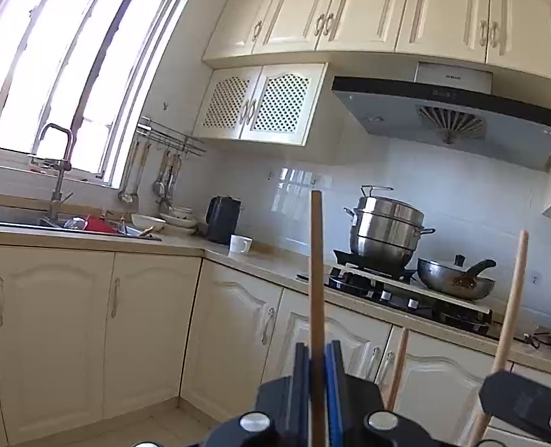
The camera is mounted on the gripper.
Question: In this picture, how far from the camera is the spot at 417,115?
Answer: 1.23 m

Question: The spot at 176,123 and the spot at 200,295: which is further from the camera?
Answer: the spot at 176,123

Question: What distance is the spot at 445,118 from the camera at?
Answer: 1.16 m

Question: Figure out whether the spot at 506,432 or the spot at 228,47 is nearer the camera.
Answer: the spot at 506,432

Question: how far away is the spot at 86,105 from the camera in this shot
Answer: 1.39 m

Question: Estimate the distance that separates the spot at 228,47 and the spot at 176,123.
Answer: 0.50 m

